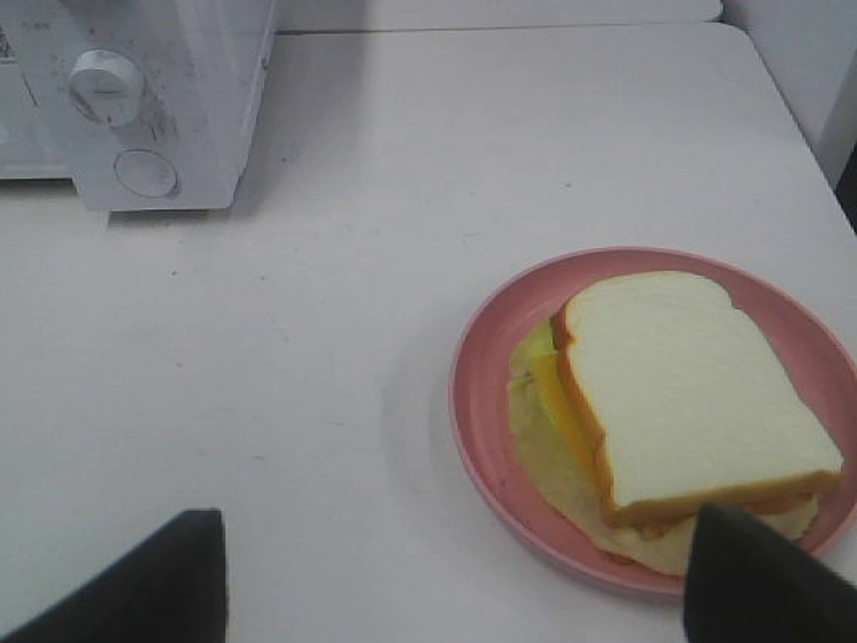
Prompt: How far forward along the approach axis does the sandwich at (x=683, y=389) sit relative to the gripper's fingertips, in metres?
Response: I'd say 0.239 metres.

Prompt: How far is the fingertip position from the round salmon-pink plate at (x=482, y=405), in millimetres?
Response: It's 296 millimetres.

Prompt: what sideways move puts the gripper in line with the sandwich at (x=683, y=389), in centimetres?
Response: That's 10.9 centimetres to the right.

